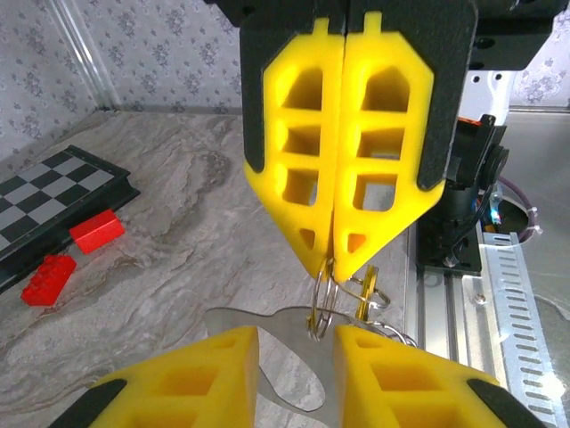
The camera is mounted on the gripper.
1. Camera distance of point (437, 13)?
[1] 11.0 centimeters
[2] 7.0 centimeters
2
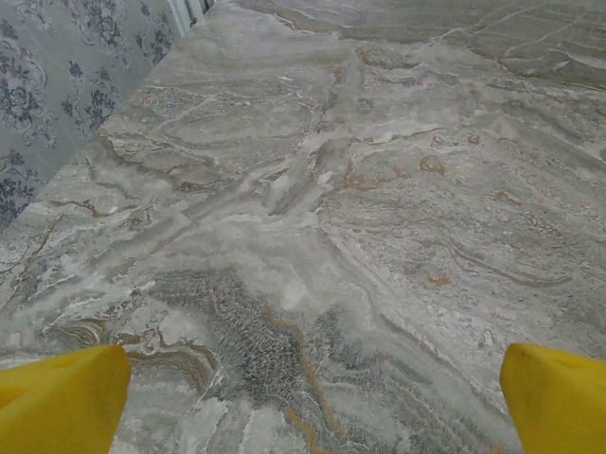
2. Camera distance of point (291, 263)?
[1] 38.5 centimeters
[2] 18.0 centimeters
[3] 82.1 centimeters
2
